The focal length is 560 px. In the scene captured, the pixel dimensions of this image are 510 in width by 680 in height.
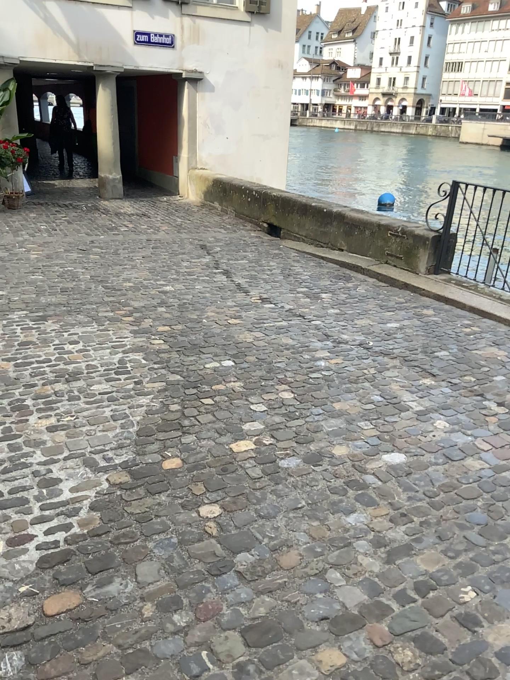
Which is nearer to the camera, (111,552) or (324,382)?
(111,552)

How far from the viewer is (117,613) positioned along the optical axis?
181cm

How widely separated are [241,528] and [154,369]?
1614 millimetres

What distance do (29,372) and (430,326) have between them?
10.7ft

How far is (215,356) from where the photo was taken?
3920mm

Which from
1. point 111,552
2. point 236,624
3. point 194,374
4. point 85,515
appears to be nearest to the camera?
point 236,624

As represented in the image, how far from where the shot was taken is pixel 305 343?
14.1ft

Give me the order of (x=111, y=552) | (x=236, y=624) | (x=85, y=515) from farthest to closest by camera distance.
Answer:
1. (x=85, y=515)
2. (x=111, y=552)
3. (x=236, y=624)

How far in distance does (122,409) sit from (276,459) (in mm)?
935

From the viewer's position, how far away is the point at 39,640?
66.9 inches

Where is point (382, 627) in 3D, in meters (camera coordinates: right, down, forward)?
(0.42, 0.96, 1.83)

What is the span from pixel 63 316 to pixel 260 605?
3.10m

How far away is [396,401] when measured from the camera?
3.46 meters

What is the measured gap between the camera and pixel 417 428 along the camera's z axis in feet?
10.3

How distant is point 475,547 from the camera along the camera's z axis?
7.29 feet

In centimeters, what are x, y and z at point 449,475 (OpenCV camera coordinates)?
(94, 69, 271)

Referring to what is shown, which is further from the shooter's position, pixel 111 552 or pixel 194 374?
pixel 194 374

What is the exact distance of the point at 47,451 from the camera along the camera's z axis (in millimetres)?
2654

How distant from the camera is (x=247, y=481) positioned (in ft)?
8.34

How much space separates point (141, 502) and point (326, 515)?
2.55ft

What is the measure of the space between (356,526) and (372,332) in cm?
255

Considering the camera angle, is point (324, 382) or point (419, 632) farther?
point (324, 382)

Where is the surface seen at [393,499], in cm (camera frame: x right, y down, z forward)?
(61, 74, 249)
